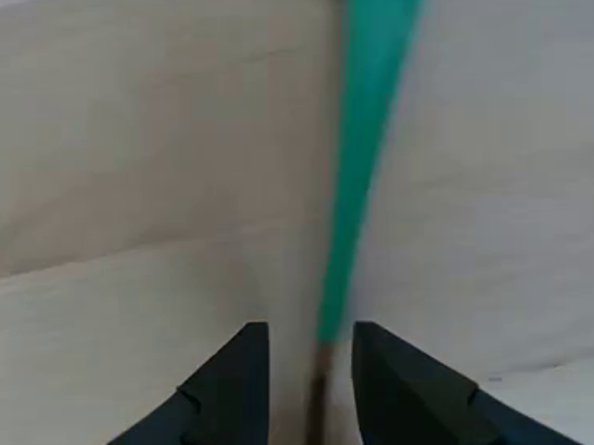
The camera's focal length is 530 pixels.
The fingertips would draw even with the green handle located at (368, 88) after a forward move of 11 mm.
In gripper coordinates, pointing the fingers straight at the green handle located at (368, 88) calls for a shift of 9 mm to the right and 51 mm up.
